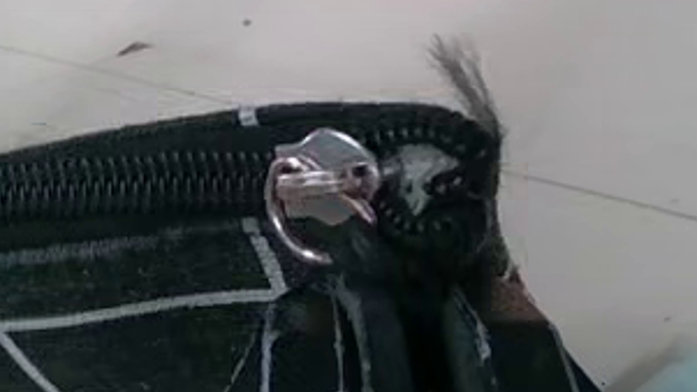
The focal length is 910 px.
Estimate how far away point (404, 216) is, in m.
0.08
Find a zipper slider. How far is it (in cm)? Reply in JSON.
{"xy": [323, 177], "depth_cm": 8.3}
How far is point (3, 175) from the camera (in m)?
0.10
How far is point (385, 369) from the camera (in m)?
0.07
